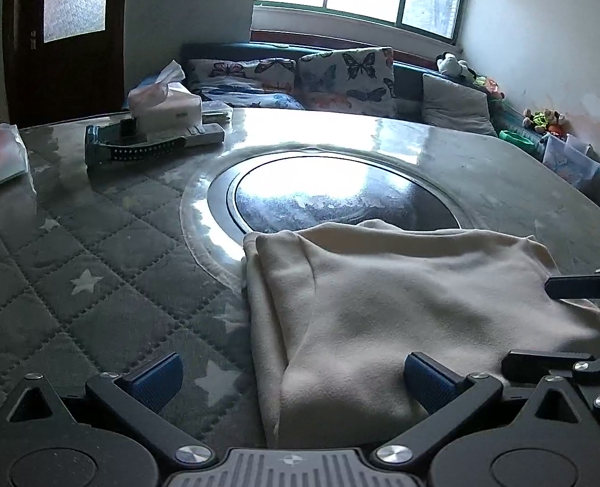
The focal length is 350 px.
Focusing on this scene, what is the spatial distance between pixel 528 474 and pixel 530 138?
265.4cm

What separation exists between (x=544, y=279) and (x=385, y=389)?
0.642 ft

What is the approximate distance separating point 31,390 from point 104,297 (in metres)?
0.135

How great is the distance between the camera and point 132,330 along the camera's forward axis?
0.179 metres

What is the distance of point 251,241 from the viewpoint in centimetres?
24.6

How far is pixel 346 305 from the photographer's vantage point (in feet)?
0.605

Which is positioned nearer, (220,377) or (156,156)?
(220,377)

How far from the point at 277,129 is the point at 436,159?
24.7cm

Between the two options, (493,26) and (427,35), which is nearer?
(493,26)

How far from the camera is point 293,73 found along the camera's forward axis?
186.0 centimetres

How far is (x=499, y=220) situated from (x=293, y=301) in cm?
30.6

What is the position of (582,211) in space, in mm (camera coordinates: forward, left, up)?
(480, -524, 73)

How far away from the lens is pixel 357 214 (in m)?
0.327

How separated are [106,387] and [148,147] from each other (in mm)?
340

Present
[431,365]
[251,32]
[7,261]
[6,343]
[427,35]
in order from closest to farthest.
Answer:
[431,365], [6,343], [7,261], [251,32], [427,35]

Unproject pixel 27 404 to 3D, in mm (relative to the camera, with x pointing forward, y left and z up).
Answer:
(64, 75, -42)

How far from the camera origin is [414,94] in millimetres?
2159

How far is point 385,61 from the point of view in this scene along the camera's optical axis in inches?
76.27

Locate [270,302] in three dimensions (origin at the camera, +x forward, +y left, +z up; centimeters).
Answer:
(19.3, 1.7, -3.4)

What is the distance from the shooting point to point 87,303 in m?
0.188

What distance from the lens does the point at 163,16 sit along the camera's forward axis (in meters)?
1.614

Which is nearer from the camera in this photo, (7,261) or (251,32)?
(7,261)

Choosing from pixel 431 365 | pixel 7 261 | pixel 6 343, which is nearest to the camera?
pixel 431 365
